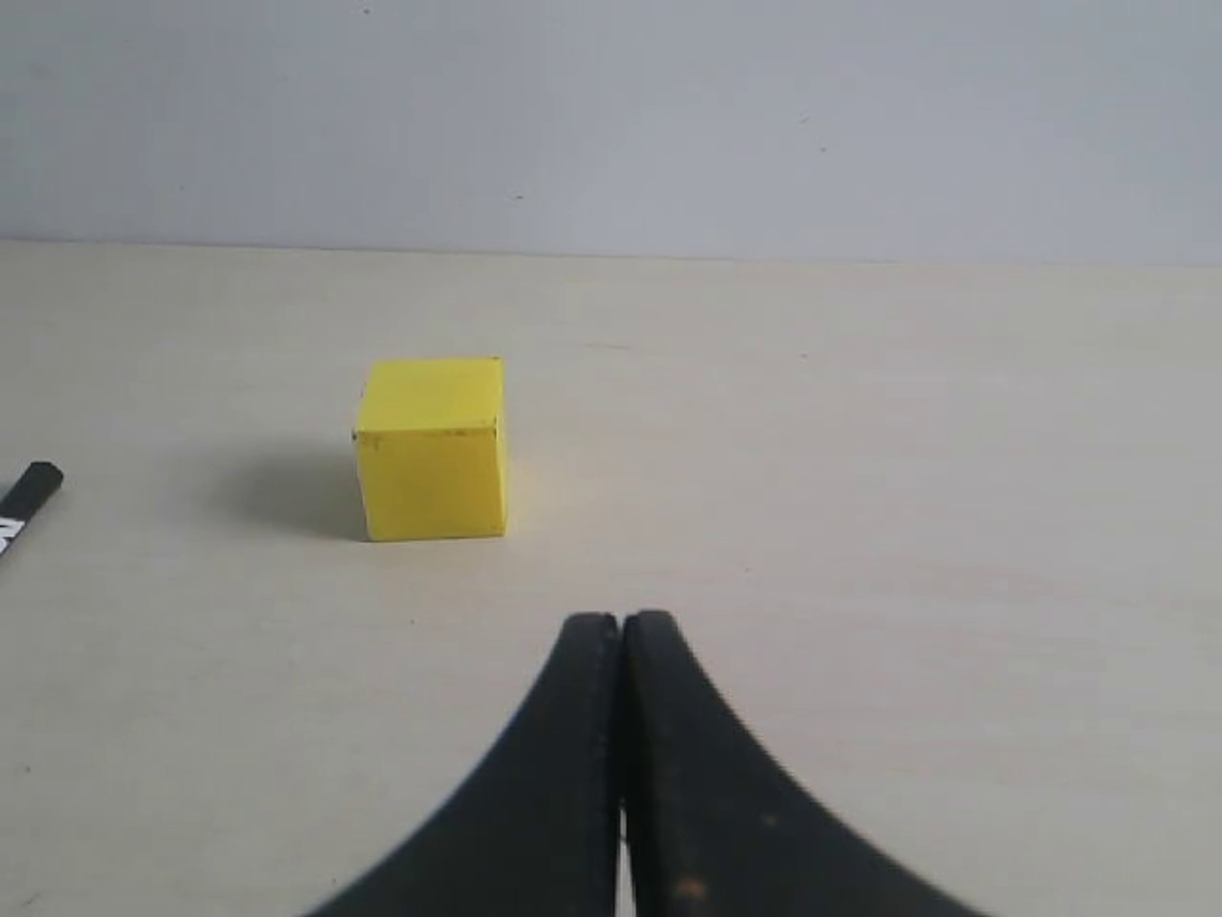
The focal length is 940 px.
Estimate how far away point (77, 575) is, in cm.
37.3
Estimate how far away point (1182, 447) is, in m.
0.450
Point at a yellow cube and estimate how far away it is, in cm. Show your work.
Location: (432, 447)
Endpoints: (427, 360), (432, 540)
Apparent size = √((432 - 427)² + (540 - 360)²) = 180 px
True size ≈ 7.7 cm
Depth = focal length × true size / apparent size = 940 × 7.7 / 180 = 40.2 cm
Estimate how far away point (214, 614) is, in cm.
35.7
